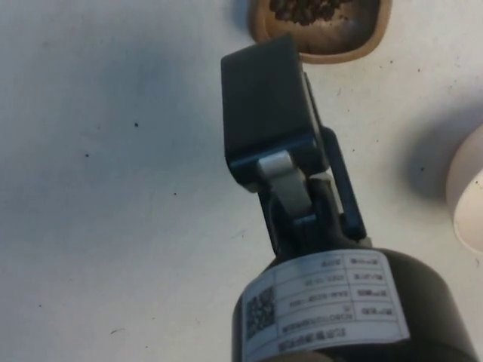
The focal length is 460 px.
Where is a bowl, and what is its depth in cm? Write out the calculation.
Location: (346, 38)
Edges: (250, 32), (384, 32)
Apparent span = 384 − 250 = 134 px
Physical span ≈ 7.5 cm
Depth = focal length × physical span ÷ apparent span = 460 × 7.5 ÷ 134 = 25.7 cm
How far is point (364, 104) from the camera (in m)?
0.309
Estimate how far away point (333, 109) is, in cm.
31.0
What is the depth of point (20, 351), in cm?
47.7
